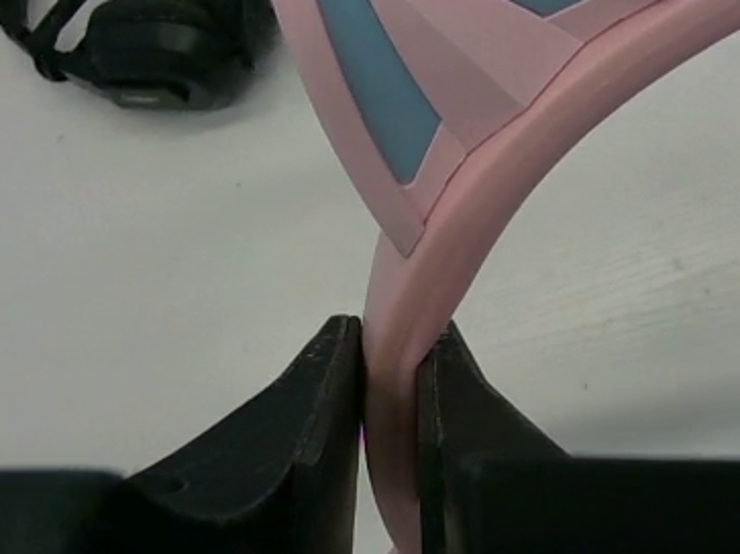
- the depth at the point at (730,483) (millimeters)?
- About 33 mm.
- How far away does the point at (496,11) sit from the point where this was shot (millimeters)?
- About 98 mm.
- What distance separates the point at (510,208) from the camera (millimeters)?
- About 111 mm.
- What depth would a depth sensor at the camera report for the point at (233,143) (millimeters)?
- About 468 mm.
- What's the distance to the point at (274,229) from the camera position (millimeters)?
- About 452 mm.
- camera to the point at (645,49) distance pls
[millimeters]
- About 95 mm.
